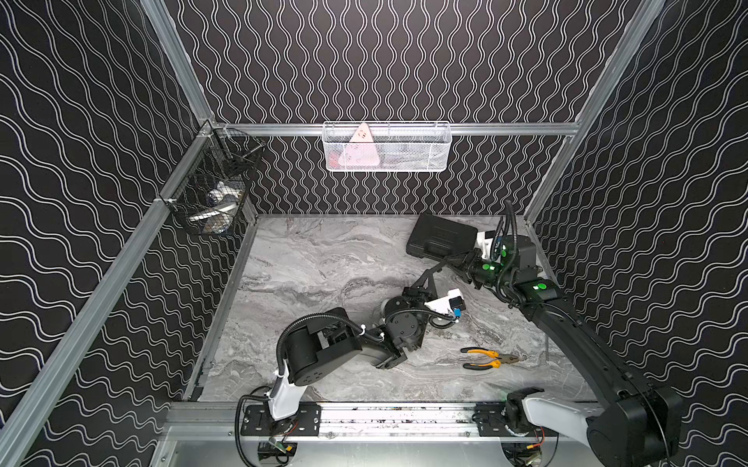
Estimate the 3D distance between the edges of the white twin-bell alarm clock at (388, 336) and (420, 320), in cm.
7.7
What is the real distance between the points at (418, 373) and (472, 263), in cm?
37.6
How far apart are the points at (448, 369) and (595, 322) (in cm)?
47.2
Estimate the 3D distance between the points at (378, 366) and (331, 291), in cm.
39.0
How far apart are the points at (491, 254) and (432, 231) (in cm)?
46.7
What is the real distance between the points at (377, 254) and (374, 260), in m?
0.032
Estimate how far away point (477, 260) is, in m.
0.696
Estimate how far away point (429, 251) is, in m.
1.073
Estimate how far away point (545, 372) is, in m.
0.845
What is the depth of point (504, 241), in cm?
62.0
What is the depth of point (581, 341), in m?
0.480
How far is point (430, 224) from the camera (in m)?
1.134
